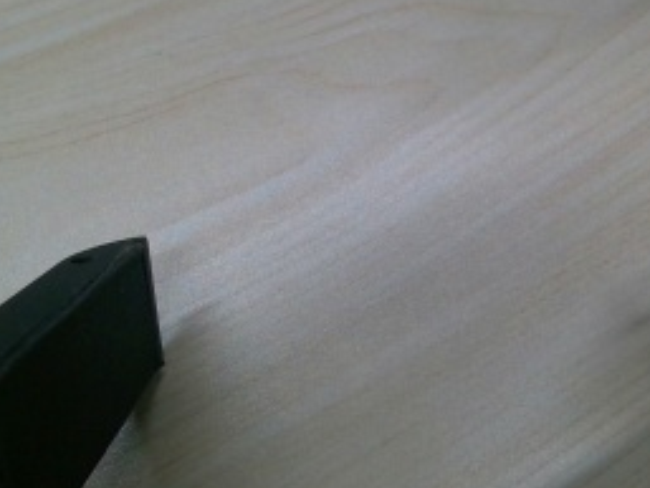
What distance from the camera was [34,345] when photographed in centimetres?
6.4

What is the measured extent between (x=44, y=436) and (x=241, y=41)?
100mm

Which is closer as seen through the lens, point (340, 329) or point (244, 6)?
point (340, 329)

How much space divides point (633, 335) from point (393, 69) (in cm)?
7.8

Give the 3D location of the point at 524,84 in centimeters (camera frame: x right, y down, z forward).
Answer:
(4.7, -3.7, 12.3)

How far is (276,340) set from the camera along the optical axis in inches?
4.12

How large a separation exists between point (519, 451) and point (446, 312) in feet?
0.09

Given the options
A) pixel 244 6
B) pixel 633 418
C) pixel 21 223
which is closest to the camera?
pixel 633 418

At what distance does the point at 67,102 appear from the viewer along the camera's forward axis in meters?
0.13

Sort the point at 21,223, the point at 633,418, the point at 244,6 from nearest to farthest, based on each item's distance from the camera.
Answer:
the point at 633,418
the point at 21,223
the point at 244,6

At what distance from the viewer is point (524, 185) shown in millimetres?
113

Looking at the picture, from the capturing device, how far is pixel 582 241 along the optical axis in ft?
0.35

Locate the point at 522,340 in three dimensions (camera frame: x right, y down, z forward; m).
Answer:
(0.037, 0.018, 0.101)

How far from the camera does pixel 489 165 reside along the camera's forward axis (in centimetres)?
11.6

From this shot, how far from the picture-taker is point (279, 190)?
0.384 ft

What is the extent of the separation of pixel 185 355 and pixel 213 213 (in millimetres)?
29

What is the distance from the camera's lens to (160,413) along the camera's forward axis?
101 mm

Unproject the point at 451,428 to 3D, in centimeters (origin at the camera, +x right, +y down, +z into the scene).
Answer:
(2.2, 3.3, 9.6)

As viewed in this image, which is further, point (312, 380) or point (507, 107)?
point (507, 107)

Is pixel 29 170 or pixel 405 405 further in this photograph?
pixel 29 170

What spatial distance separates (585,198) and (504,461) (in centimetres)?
5.6

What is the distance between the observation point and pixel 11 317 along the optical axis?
68 millimetres
